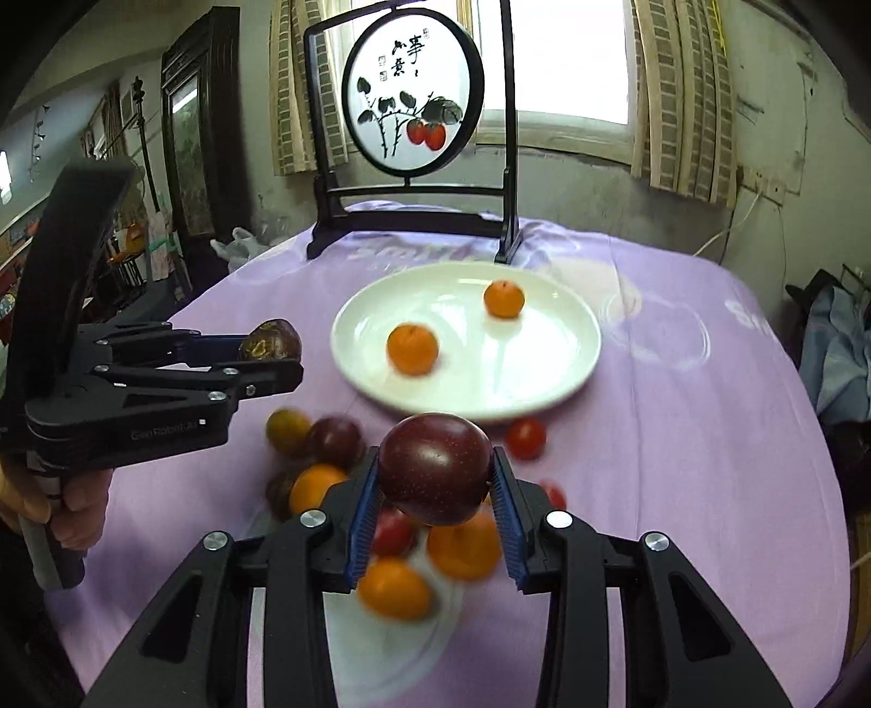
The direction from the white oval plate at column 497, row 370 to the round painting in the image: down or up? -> Up
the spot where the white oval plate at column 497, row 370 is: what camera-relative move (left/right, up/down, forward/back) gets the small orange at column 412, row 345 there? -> 7.4 centimetres to the right, 2.0 centimetres down, 2.0 centimetres forward
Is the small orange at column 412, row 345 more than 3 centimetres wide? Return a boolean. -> True
